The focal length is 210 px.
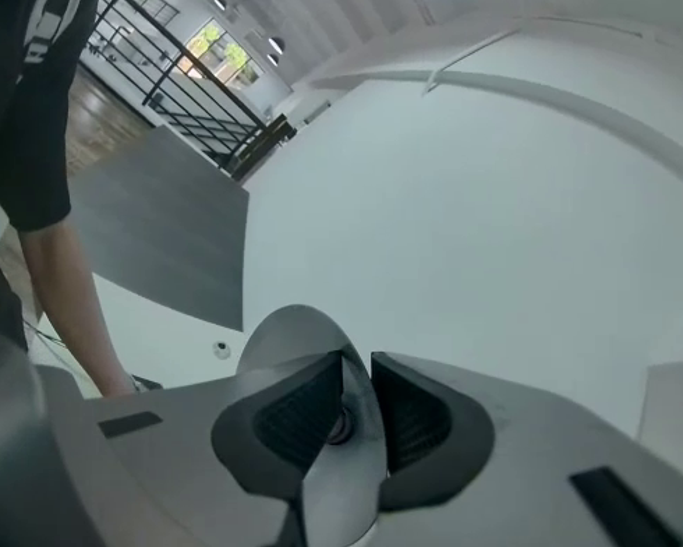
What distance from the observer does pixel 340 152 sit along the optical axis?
89.9 centimetres

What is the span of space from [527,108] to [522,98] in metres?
0.075

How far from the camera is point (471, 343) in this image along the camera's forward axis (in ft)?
1.045

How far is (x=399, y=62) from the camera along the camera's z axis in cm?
102.4

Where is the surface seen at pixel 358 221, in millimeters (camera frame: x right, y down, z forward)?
(52, -156, 611)

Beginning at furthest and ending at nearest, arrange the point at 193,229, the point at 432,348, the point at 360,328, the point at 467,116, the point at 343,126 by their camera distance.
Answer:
the point at 343,126 → the point at 193,229 → the point at 467,116 → the point at 360,328 → the point at 432,348

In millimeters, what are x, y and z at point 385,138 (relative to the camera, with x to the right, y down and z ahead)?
(177, -550, 742)

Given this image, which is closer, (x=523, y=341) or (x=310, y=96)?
(x=523, y=341)

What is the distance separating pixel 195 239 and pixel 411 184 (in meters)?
0.834

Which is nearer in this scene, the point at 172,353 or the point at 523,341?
the point at 523,341

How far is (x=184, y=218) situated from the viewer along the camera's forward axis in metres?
0.756

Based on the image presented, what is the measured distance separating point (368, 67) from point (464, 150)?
5.580ft

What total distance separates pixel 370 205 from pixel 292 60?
556.1cm

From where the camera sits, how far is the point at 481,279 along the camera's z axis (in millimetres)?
349

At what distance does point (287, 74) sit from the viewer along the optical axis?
3.829m

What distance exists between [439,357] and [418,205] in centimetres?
36.7

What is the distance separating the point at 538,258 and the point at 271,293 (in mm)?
735

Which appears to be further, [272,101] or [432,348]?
[272,101]

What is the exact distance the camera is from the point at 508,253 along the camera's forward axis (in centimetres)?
33.3

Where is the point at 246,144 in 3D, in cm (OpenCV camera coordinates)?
(-139.3, -179.6, 252.2)

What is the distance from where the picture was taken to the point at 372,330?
44.0 cm

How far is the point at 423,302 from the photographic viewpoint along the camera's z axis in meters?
0.403

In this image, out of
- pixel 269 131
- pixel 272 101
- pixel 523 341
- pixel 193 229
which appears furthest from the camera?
pixel 272 101
